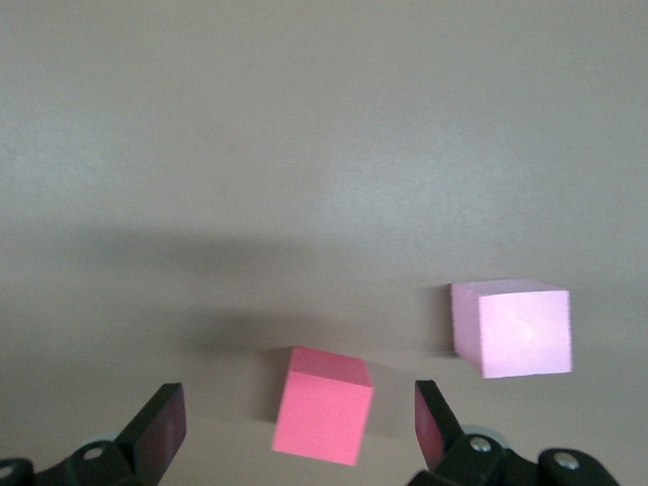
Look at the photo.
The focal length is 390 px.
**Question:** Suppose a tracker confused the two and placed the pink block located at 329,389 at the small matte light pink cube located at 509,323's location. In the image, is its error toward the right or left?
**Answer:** right

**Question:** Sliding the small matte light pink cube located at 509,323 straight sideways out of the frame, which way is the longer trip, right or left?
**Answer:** left

